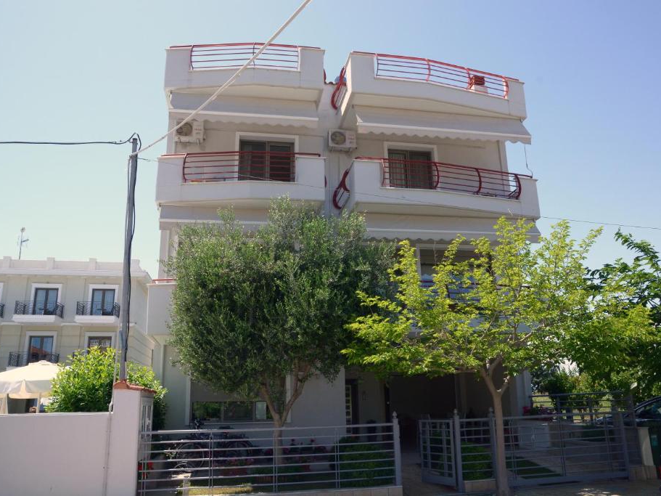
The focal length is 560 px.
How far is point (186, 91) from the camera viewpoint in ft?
53.7

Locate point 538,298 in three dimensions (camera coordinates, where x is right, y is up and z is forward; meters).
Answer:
(4.09, -0.98, 10.89)

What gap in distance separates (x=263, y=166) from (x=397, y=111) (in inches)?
176

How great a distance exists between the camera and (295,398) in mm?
13070

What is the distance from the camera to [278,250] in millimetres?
12826

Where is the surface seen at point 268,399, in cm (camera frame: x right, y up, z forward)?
(-144, -350, 1287)

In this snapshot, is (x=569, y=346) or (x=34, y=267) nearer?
(x=569, y=346)

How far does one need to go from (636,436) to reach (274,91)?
13292mm

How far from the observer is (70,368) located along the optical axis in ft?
41.7

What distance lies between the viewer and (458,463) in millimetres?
11785

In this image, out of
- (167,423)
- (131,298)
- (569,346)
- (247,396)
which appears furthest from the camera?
(131,298)

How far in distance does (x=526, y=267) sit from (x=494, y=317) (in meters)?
1.20

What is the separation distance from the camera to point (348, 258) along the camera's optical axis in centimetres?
1278

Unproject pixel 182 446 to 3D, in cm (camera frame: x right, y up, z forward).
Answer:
(-328, -439, 1240)

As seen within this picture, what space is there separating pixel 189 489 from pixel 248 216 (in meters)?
7.54

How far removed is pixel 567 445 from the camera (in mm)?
14315

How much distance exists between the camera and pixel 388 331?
10866 mm

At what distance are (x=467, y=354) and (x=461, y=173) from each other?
8.57 metres

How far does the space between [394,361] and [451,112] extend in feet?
31.4

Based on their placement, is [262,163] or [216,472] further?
[262,163]

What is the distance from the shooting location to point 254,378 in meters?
12.3

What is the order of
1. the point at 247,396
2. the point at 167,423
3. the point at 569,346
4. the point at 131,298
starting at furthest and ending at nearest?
1. the point at 131,298
2. the point at 167,423
3. the point at 247,396
4. the point at 569,346

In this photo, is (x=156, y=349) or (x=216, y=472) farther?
(x=156, y=349)
